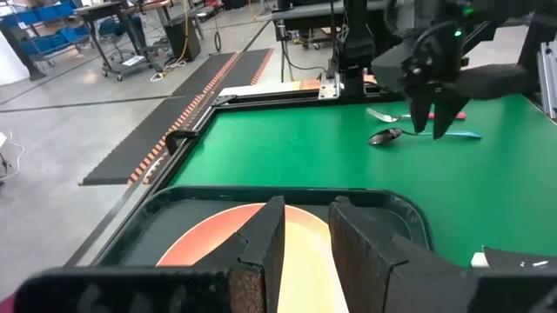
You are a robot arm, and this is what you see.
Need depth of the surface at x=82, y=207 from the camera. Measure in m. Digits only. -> 2.073
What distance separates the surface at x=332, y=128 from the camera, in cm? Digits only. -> 67.8
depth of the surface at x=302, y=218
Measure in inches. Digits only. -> 17.6
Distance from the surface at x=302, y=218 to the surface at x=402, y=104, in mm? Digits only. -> 442
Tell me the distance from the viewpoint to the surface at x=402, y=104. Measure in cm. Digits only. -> 70.8
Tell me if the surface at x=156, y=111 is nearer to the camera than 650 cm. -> yep
